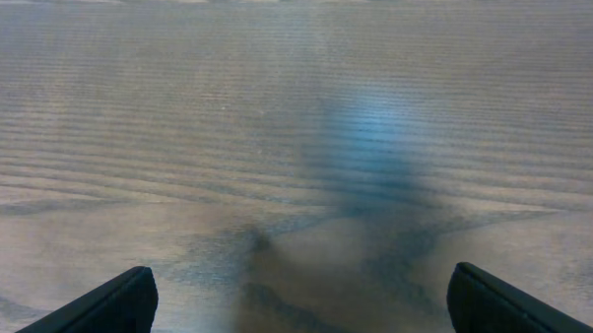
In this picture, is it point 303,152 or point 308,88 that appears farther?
point 308,88

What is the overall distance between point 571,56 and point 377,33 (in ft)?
0.461

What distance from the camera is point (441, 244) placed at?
0.575 ft

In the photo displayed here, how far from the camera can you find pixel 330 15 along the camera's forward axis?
0.852 feet

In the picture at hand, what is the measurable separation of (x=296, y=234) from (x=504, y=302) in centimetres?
12.3

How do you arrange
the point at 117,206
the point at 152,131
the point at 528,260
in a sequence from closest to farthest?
the point at 528,260 → the point at 117,206 → the point at 152,131

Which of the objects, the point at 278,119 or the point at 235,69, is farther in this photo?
the point at 235,69

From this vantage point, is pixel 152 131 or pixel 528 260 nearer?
pixel 528 260

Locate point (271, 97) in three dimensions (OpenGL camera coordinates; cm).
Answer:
(-1.8, 4.9, -22.5)

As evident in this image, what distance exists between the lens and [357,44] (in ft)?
0.800

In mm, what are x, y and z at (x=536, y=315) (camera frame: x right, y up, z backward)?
(46, -29, -61)

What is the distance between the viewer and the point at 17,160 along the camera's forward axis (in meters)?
0.211

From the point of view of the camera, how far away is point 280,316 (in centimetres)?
16.3

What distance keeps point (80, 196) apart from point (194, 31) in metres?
0.151

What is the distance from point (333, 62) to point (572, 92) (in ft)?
0.542

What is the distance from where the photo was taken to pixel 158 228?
0.186 metres

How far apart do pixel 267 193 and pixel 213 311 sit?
0.070 meters

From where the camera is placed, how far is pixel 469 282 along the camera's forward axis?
0.259 feet

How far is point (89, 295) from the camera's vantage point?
0.245ft

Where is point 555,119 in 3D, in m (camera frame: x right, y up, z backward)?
(0.170, 0.031, -0.208)

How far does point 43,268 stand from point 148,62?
0.155m

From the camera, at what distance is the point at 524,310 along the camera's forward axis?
2.68 inches

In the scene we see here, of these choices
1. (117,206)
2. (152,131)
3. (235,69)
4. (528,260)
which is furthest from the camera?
(235,69)
